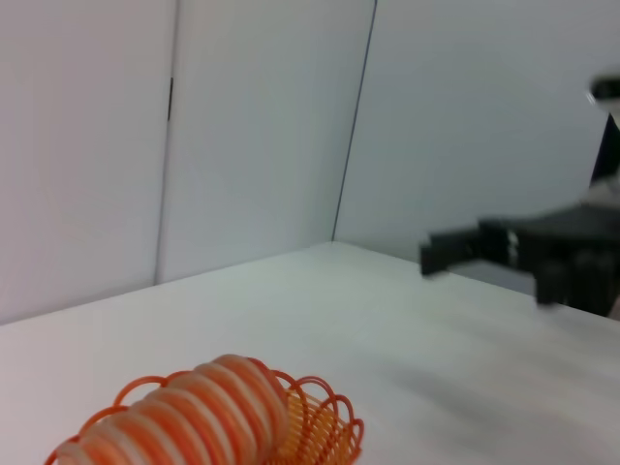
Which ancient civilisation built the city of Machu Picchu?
The Inca civilisation built Machu Picchu.
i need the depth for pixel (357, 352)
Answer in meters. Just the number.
0.57
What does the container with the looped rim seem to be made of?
Woven wicker or plastic
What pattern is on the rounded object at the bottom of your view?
It has alternating pale and orange-red stripes.
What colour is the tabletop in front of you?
White
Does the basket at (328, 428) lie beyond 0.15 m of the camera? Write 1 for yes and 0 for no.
1
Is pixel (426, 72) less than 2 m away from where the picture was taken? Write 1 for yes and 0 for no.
1
